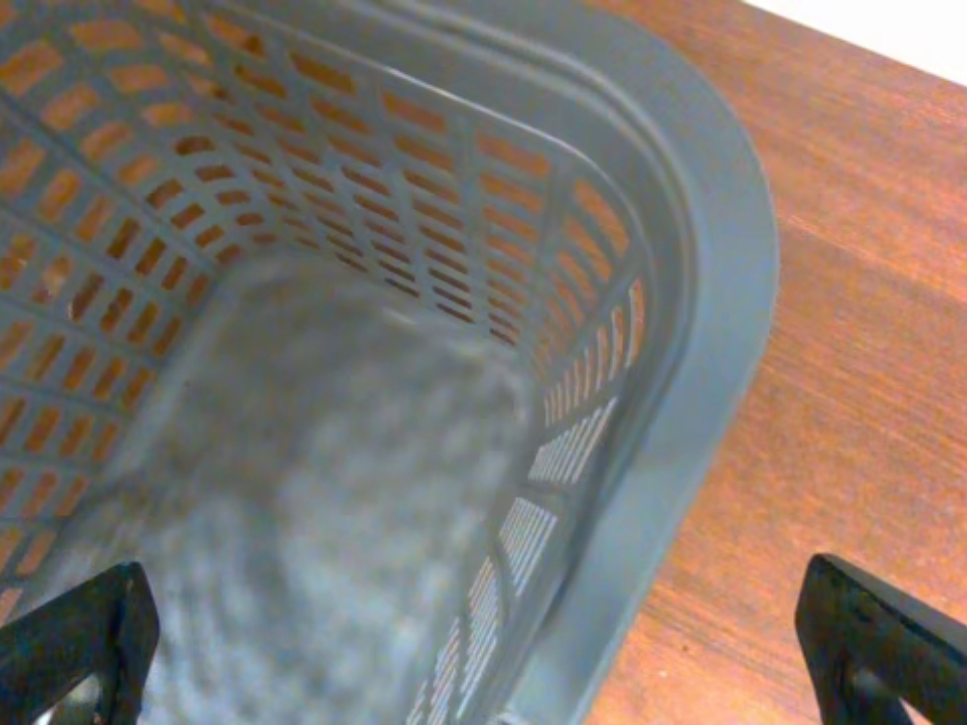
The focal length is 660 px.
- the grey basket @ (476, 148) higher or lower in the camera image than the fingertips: higher
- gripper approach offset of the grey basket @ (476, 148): 14.8 centimetres
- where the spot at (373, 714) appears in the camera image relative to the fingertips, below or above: below
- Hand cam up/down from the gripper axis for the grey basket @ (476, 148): up
